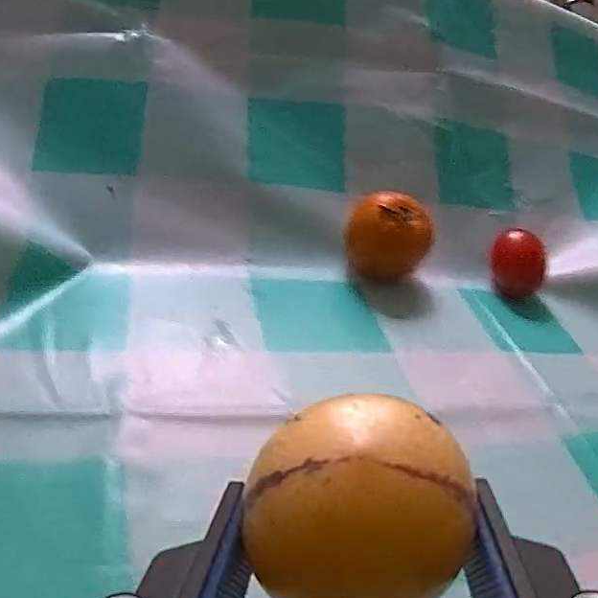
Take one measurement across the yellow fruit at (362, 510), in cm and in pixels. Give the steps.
Physical size ≈ 3.9 cm
Endpoints: (244, 510), (474, 510)
Size in pixels = 474 − 244 = 230 px
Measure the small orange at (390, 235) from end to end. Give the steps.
Physical size ≈ 4.4 cm
Endpoints: (344, 235), (433, 235)
Size in pixels = 433 − 344 = 89 px
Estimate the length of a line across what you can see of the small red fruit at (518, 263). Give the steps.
Physical size ≈ 3.9 cm
Endpoints: (518, 229), (518, 298)
Size in pixels = 298 − 229 = 69 px
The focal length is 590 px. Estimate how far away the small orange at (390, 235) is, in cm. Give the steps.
Depth = focal length × physical size ÷ size in pixels = 590 × 4.4 ÷ 89 = 29.2 cm
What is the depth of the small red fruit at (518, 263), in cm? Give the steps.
Depth = focal length × physical size ÷ size in pixels = 590 × 3.9 ÷ 69 = 33.3 cm
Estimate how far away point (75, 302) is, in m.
0.230
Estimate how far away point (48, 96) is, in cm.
25.7
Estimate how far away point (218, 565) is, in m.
0.090
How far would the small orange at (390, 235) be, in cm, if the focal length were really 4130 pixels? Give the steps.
Depth = focal length × physical size ÷ size in pixels = 4130 × 4.4 ÷ 89 = 204.2 cm
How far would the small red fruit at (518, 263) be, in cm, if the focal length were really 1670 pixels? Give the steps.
Depth = focal length × physical size ÷ size in pixels = 1670 × 3.9 ÷ 69 = 94.4 cm
